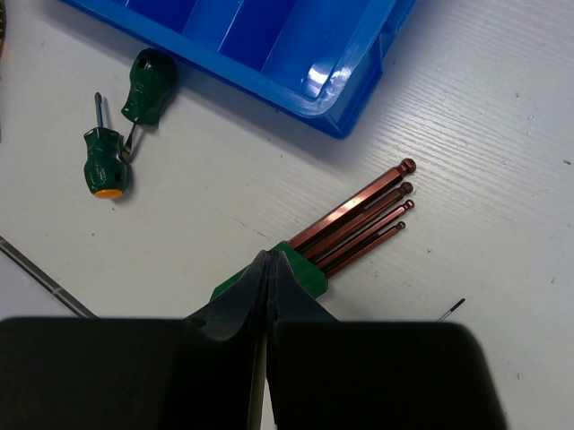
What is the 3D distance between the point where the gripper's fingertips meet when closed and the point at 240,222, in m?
0.138

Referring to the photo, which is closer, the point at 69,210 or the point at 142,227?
the point at 142,227

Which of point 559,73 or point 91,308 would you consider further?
point 91,308

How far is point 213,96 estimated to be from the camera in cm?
28.8

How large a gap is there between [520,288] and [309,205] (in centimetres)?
14.9

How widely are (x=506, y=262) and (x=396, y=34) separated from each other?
170 millimetres

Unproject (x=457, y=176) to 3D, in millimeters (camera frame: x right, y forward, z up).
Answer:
(113, 232, 29)

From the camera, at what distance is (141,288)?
1.040ft

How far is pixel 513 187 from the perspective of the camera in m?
0.222

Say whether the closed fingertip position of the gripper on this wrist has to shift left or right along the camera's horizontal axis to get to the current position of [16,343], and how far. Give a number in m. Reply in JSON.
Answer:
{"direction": "left", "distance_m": 0.019}

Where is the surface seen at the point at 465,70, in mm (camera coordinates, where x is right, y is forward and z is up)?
(118, 229, 99)

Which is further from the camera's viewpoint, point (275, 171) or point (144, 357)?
point (275, 171)

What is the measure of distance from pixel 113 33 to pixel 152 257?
0.209 metres

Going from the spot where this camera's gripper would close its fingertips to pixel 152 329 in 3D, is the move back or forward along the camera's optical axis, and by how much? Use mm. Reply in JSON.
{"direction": "back", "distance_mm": 116}

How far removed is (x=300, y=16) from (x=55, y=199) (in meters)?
0.290

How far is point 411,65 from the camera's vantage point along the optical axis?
0.785 feet

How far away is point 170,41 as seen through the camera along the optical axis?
0.660 ft

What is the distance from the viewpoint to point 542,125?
0.216 metres

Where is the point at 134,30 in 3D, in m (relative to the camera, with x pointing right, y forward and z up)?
(-0.092, 0.209, 0.114)

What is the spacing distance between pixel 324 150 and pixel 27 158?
12.30 inches

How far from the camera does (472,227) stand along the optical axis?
0.755 feet

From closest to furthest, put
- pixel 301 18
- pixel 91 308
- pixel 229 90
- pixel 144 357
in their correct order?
pixel 144 357 < pixel 301 18 < pixel 229 90 < pixel 91 308

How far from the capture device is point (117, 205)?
32.3 centimetres

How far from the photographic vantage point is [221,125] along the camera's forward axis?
0.941 ft

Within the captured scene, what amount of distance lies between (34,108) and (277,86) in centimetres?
30.9

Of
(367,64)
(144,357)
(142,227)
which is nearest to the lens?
(144,357)

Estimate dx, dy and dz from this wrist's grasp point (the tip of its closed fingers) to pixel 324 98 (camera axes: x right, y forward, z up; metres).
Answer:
(0.025, 0.025, 0.077)
